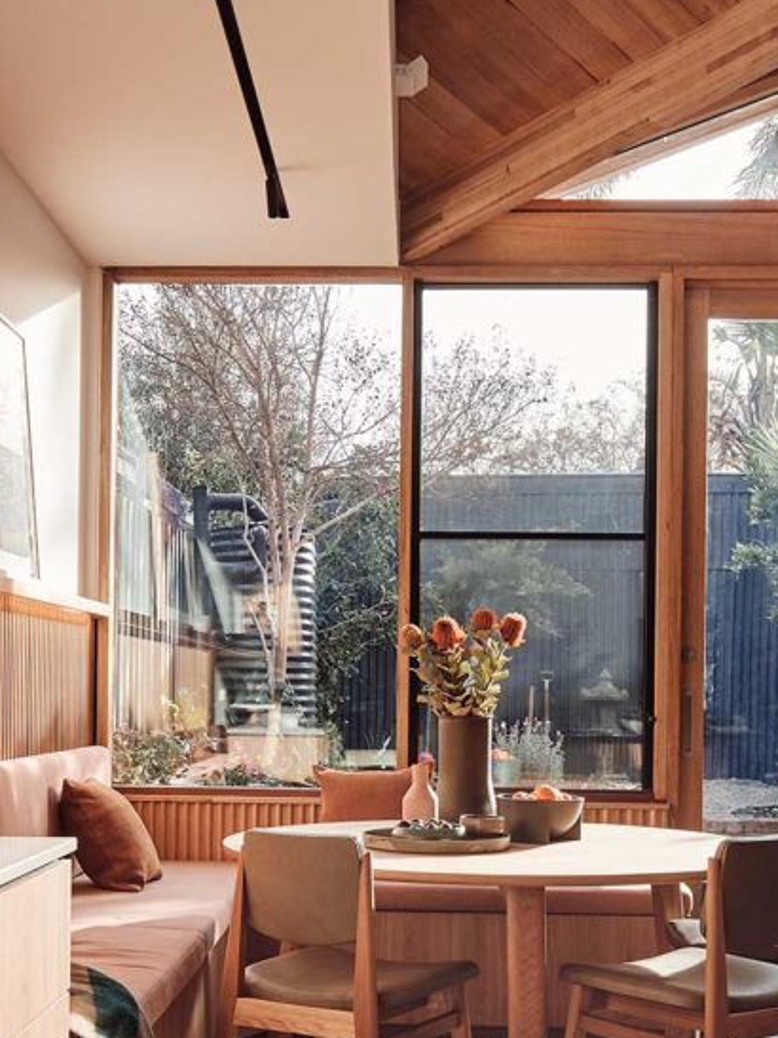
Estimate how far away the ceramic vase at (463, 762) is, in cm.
434.0
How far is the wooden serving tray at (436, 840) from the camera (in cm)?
402.0
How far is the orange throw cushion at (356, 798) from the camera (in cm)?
512.1
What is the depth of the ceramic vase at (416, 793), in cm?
443.0
